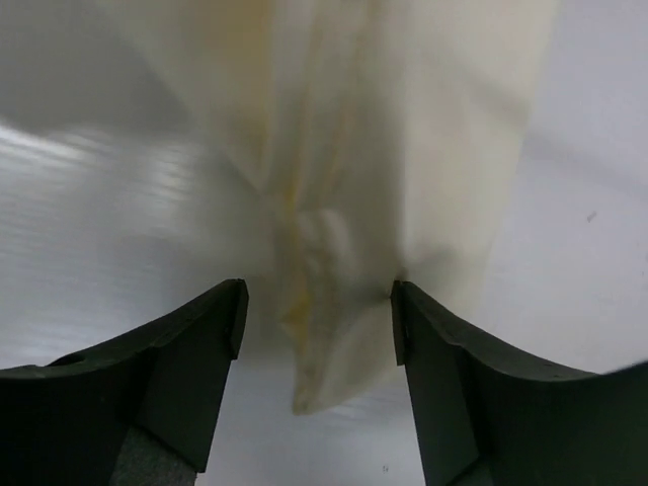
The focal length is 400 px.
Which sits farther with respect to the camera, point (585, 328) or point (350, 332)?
point (585, 328)

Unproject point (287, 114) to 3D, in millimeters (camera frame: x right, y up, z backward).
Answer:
(-17, 45, -142)

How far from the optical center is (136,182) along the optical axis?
5.43 inches

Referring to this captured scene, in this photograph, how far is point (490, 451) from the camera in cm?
6.4

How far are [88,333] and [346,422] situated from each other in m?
0.11

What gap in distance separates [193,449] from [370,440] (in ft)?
0.32

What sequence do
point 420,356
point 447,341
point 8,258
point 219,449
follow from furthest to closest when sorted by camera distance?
point 219,449 → point 8,258 → point 420,356 → point 447,341

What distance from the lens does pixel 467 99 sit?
160mm

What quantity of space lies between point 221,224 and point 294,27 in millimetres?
75

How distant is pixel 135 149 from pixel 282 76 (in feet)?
0.19

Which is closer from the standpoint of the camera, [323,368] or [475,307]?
[323,368]

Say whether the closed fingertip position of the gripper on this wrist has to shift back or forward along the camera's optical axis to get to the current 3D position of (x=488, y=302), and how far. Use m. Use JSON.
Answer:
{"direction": "forward", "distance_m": 0.037}

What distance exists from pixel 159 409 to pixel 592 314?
20.9cm

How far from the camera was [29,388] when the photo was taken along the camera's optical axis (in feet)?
0.16

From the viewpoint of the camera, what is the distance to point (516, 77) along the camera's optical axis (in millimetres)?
168

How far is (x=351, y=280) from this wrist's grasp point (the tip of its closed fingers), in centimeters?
1.4

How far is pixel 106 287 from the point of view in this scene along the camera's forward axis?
0.465 ft

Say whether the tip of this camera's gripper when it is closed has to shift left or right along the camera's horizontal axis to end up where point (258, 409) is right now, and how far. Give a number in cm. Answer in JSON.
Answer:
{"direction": "left", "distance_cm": 2.5}

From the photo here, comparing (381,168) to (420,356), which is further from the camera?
(381,168)

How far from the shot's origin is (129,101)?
0.13m

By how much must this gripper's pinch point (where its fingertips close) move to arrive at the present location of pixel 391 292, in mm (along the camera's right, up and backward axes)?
(29, -1, -6)

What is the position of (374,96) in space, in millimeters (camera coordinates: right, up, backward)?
(15, 52, -143)

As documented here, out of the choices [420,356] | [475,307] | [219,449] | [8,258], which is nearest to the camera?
[420,356]

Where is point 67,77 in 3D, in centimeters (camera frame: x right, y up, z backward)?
(-8.6, 5.3, -12.8)

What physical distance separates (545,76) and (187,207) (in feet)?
0.54

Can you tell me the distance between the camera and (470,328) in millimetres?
98

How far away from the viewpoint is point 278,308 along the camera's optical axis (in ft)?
0.51
